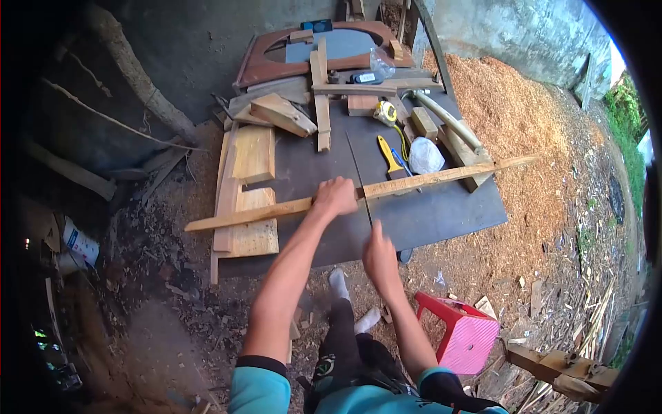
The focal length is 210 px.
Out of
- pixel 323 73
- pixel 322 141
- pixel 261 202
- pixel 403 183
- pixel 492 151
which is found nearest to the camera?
pixel 403 183

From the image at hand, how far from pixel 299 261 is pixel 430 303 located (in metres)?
0.881

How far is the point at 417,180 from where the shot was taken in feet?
1.419

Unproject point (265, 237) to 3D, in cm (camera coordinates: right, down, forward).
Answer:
(-15.4, 5.3, 45.2)

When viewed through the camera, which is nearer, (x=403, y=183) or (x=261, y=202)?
(x=403, y=183)

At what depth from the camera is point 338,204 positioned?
0.384 metres

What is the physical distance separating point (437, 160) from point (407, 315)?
396mm

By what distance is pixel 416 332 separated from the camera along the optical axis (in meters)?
0.308

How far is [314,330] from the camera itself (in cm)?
112.2

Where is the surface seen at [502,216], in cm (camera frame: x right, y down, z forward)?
(48.3, 0.8, 47.3)

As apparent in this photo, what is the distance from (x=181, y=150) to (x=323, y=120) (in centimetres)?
146.8

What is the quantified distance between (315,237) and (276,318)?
14.1 centimetres

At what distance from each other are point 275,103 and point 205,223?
1.194 feet

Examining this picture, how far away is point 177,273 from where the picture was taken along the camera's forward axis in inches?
47.94

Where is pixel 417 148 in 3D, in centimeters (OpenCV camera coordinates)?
(21.9, -17.2, 51.3)

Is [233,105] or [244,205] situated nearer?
[244,205]

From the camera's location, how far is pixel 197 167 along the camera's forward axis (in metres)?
1.316

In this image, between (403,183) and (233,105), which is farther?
(233,105)

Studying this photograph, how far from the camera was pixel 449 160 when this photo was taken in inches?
19.84

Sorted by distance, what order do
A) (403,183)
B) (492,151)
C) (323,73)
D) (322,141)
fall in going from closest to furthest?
(403,183)
(322,141)
(323,73)
(492,151)

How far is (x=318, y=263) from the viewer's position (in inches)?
17.78

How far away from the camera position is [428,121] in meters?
0.491

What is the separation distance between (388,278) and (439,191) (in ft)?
0.940
